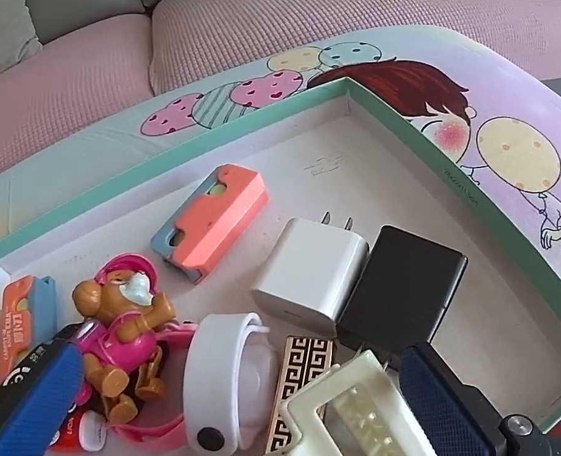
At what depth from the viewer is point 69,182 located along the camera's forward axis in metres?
0.291

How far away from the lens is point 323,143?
0.828ft

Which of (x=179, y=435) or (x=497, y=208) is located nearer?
(x=179, y=435)

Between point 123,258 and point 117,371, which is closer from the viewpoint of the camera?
point 117,371

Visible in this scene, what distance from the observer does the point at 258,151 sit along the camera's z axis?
0.842ft

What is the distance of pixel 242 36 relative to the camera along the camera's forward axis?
430 millimetres

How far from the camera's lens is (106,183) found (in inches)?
9.06

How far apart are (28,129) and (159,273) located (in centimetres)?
35.8

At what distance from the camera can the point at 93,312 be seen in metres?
0.155

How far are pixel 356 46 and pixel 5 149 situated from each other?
1.423 feet

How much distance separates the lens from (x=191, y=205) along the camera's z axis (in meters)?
0.212

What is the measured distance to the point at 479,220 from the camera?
178 mm

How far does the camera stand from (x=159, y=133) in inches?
11.96

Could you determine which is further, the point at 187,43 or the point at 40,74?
the point at 40,74

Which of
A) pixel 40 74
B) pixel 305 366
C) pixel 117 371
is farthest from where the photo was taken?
pixel 40 74

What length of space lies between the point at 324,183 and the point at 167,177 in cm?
10.3

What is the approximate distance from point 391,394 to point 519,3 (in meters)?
0.642

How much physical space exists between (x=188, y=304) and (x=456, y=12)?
0.511 meters

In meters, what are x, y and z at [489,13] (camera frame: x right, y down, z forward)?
(0.319, -0.313, 0.438)

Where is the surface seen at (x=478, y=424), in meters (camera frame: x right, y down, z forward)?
(0.045, 0.043, 0.068)

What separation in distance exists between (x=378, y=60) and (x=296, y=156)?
0.449 ft

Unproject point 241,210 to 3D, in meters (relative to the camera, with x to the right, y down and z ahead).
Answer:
(-0.021, -0.009, 0.207)

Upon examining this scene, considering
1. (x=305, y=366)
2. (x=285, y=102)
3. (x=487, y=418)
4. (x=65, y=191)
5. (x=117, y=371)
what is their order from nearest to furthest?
(x=487, y=418), (x=117, y=371), (x=305, y=366), (x=285, y=102), (x=65, y=191)
